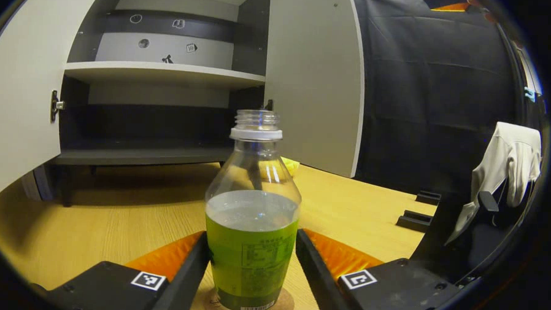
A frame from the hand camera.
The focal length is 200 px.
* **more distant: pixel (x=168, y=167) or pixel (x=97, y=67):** pixel (x=168, y=167)
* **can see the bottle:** 1
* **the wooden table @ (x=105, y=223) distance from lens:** 9 inches
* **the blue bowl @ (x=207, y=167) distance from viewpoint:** blue bowl not found
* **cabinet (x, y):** (x=168, y=71)
